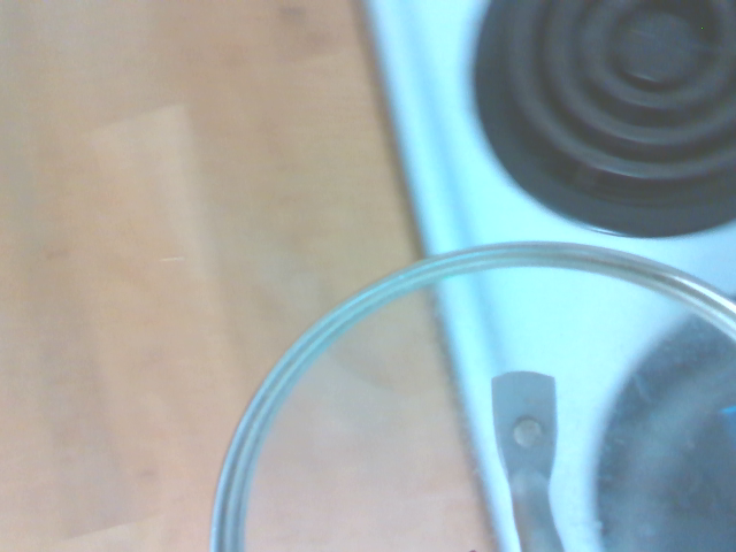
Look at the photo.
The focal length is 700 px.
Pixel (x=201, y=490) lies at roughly 349 millimetres from the camera.
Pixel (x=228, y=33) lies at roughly 370 millimetres from the camera.
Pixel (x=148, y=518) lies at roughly 352 millimetres from the camera.
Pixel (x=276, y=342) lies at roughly 352 millimetres from the camera.
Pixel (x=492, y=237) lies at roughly 346 millimetres from the camera.
